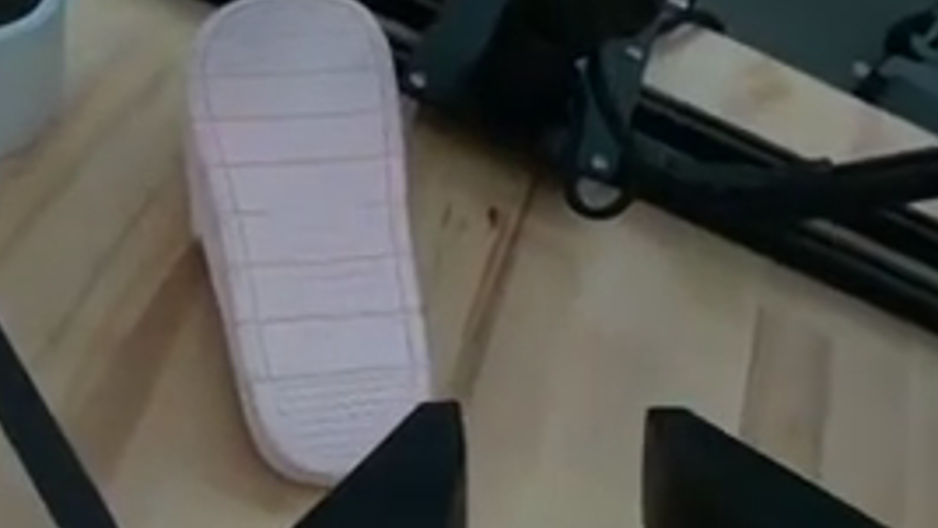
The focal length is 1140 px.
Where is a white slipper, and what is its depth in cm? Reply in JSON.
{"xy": [292, 85], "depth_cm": 51.8}
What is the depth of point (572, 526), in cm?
49.8
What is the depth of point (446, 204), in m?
0.596
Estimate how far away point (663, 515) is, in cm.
9.7
